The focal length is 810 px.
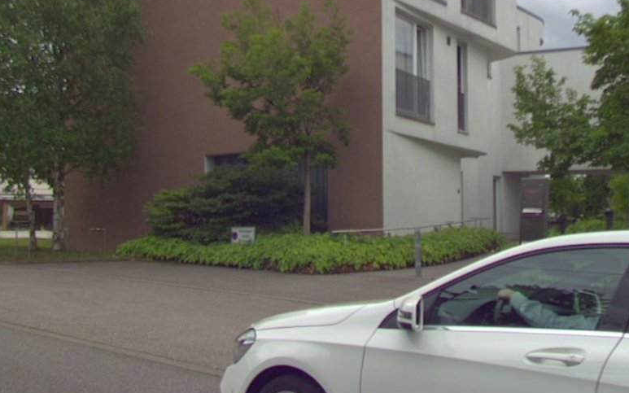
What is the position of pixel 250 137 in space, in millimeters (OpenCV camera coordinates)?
(-1745, -1572, 21998)

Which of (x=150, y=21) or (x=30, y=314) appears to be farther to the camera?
(x=150, y=21)

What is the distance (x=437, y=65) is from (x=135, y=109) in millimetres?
9453

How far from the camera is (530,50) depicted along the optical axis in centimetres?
3556

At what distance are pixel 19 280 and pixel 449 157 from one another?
12.3 metres

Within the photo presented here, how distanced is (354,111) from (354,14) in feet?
7.52

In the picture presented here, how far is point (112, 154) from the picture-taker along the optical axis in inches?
867

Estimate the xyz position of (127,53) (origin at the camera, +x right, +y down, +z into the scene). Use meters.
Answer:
(-5.05, -3.76, 21.78)

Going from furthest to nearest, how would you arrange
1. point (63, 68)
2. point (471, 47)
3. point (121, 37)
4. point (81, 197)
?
1. point (81, 197)
2. point (471, 47)
3. point (121, 37)
4. point (63, 68)

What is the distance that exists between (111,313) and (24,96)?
12.7 m

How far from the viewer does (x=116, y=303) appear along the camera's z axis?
42.7ft

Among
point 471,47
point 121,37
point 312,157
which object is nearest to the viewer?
point 312,157

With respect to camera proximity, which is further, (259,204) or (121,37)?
(121,37)

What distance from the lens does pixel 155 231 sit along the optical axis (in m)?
20.5

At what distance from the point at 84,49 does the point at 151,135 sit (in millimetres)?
4947

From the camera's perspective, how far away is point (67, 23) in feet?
66.9

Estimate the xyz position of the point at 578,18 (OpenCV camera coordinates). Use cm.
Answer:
(527, -348, 1619)

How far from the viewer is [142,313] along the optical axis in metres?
12.1

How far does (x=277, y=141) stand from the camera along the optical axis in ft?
57.2

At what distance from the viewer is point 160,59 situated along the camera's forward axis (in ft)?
81.3

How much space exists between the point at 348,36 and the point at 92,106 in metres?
8.03

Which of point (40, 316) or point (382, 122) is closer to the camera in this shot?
point (40, 316)

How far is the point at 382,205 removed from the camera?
1890 cm
